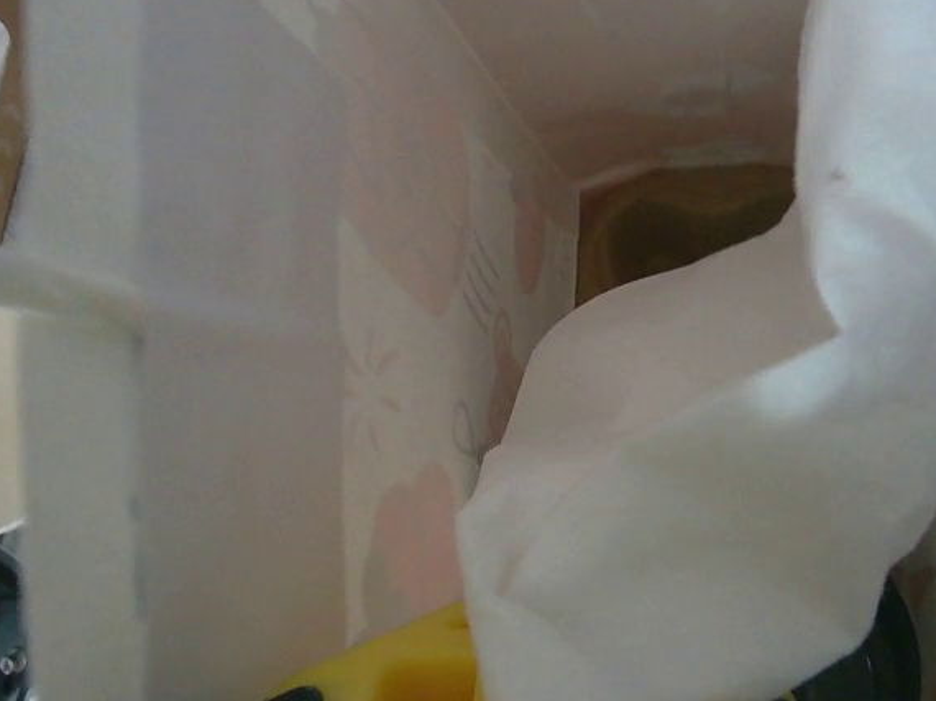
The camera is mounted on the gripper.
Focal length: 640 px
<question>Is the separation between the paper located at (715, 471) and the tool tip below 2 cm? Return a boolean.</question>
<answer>false</answer>
